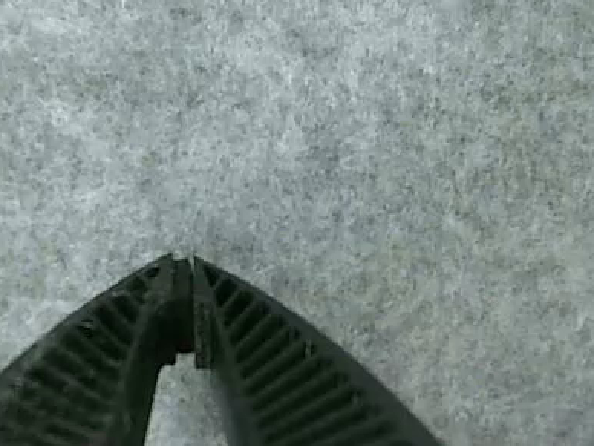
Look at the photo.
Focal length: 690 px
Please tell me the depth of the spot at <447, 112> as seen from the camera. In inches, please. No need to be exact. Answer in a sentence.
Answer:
The z-distance from the camera to the spot at <447, 112> is 5 inches.
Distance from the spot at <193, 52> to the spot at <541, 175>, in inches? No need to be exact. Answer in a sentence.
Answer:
The segment joining the spot at <541, 175> and the spot at <193, 52> has a length of 3 inches.
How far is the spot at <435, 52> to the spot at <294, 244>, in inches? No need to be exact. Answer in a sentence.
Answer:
The actual distance between the spot at <435, 52> and the spot at <294, 244> is close to 2 inches.
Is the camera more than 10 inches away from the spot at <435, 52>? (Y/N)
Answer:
N.
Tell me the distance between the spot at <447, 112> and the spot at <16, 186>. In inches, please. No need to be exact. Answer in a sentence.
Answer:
The real-world distance between the spot at <447, 112> and the spot at <16, 186> is approximately 3 inches.
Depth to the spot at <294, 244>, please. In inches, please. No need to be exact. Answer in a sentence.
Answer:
Measured from the camera, the spot at <294, 244> is 5 inches away.
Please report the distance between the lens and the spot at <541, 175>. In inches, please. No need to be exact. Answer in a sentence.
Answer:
The image puts the spot at <541, 175> at a depth of 6 inches.
